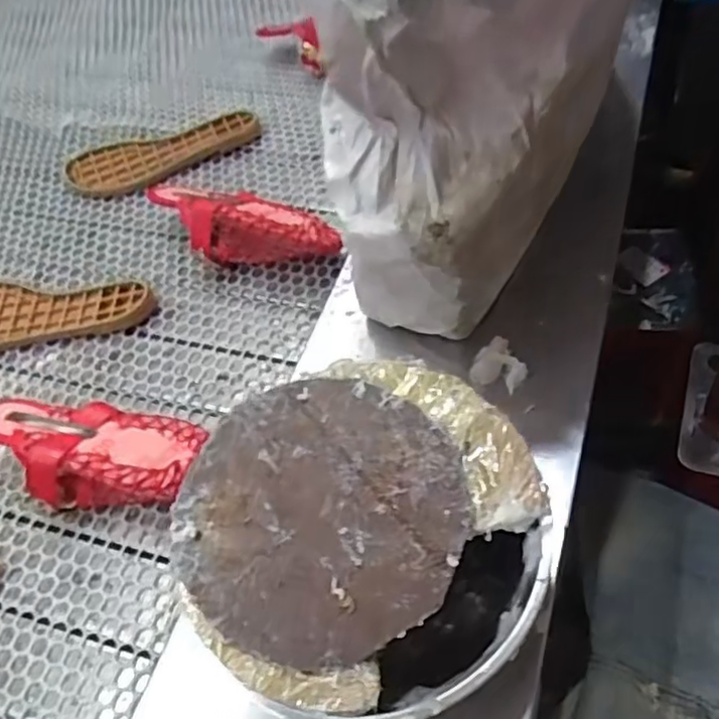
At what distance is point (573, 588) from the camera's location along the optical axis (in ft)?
1.763

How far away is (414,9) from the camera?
1.130ft

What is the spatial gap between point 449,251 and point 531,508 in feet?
0.631

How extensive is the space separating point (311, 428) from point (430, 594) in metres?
0.138

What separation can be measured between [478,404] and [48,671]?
1.157ft

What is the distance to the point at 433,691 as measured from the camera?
32.6 cm

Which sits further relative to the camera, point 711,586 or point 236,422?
point 711,586

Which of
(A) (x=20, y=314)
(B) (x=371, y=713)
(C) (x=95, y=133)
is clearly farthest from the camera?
(C) (x=95, y=133)

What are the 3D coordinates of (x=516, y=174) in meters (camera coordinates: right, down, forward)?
(0.109, -0.123, 0.440)

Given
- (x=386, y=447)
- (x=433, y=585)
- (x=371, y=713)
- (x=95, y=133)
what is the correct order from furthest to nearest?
(x=95, y=133) → (x=386, y=447) → (x=433, y=585) → (x=371, y=713)

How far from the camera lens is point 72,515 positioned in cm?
53.1

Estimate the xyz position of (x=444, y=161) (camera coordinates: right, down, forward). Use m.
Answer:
(0.061, -0.132, 0.448)

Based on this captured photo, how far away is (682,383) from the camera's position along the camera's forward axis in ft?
3.741

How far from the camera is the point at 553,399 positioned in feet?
1.597

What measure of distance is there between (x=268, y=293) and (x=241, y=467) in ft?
0.857

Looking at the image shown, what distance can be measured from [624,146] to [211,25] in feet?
2.008

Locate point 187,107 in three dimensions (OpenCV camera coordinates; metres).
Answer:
(-0.198, -0.296, 0.837)

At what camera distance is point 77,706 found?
44.0cm

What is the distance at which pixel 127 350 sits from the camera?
63.1 cm

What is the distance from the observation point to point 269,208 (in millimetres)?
651

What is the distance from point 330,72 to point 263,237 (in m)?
0.211

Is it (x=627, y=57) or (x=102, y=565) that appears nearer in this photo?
(x=102, y=565)

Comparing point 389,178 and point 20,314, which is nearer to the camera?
point 389,178
